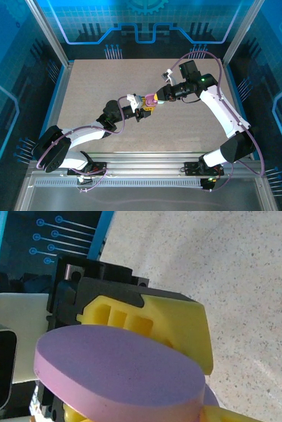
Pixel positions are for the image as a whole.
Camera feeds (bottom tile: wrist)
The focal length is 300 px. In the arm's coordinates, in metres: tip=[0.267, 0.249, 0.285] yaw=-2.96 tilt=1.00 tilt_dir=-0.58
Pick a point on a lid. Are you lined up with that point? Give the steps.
Lid: at (120, 379)
Spot straight below the gripper: (168, 420)
Error right in the image ≈ 0.002 m
Error up in the image ≈ 0.014 m
Image right, in the arm's axes = (cos(yaw), sin(yaw)) = (cos(-2.96), sin(-2.96)) = (-0.984, -0.181)
Image up, in the arm's axes = (-sin(yaw), cos(yaw)) = (0.181, -0.984)
Move = error right * image right + error up * image up = 0.002 * (-0.984, -0.181) + 0.014 * (0.181, -0.984) = (0.001, -0.014) m
Goal = tip + move = (0.267, 0.249) + (0.001, -0.014) = (0.268, 0.235) m
Length of the move = sqrt(0.001^2 + (-0.014)^2) = 0.014 m
Lined up (within 0.02 m)? 0.014 < 0.02, so yes
